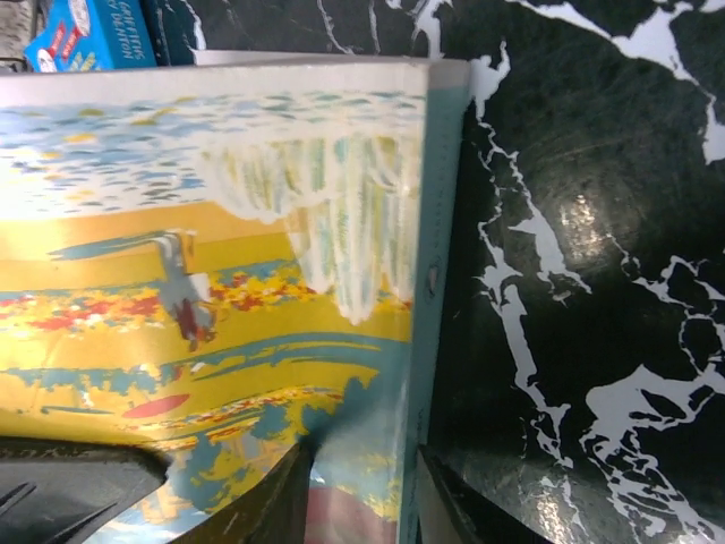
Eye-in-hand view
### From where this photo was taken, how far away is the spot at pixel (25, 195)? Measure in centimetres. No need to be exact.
approx. 8 centimetres

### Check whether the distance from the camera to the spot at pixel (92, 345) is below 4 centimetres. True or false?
false

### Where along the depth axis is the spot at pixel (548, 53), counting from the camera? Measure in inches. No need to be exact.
approx. 3 inches

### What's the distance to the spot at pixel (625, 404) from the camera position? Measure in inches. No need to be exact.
approx. 4 inches

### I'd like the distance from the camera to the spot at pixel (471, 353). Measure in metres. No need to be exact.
approx. 0.12 metres

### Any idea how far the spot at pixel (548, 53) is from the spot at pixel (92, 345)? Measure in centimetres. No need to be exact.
approx. 11 centimetres

